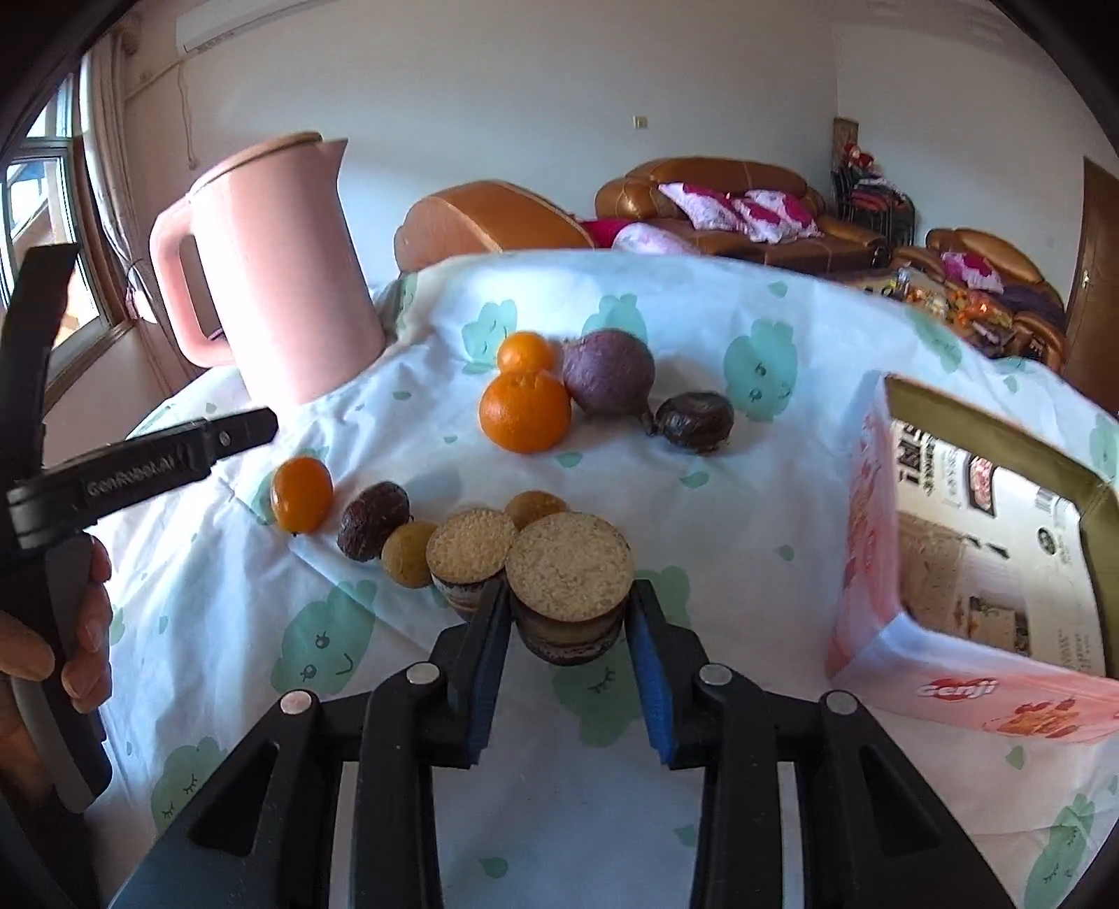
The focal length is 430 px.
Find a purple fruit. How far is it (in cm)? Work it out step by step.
Pixel: (609, 375)
Opposite edges: (557, 373), (655, 373)
Size in pixels = 655 - 557 = 98 px
Real size ~ 5.0 cm
Depth = focal length * real size / size in pixels = 430 * 5.0 / 98 = 21.9 cm
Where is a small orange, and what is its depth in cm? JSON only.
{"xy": [303, 494], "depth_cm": 17.9}
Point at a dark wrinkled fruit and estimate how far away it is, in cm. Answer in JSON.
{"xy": [696, 421], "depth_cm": 19.2}
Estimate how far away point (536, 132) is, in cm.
176.8
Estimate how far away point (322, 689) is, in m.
0.129
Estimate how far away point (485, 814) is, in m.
0.098
